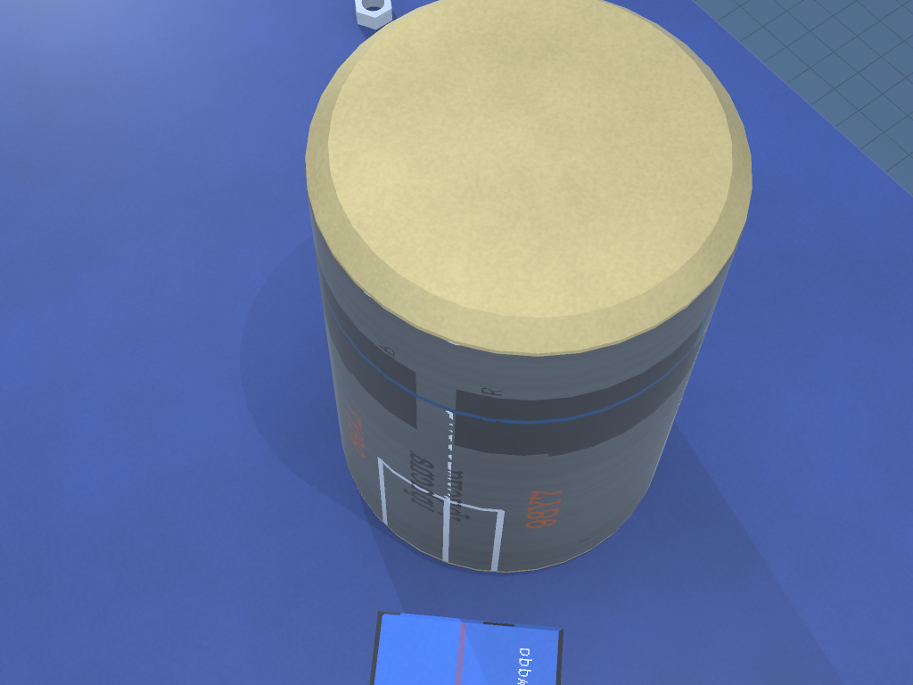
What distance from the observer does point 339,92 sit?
23.0cm

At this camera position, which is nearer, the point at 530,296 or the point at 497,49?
the point at 530,296

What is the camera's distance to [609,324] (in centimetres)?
21.2

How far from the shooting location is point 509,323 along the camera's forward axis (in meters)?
0.210

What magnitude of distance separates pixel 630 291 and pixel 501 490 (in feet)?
0.204

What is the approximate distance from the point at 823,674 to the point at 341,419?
116 millimetres

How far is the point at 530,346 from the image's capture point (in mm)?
211

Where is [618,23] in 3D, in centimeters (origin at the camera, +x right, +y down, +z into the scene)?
(2.8, -5.5, 23.8)

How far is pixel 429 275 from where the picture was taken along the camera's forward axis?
8.39 inches

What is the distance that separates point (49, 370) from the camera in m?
0.327

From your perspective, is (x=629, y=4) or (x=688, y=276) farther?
(x=629, y=4)

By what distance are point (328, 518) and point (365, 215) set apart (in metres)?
0.111

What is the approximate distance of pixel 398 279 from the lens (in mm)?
213

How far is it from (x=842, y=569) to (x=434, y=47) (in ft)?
0.501

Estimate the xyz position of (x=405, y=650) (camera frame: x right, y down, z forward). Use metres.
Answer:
(-0.008, 0.048, 0.217)

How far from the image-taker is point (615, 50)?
23.5 cm

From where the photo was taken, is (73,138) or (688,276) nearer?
(688,276)
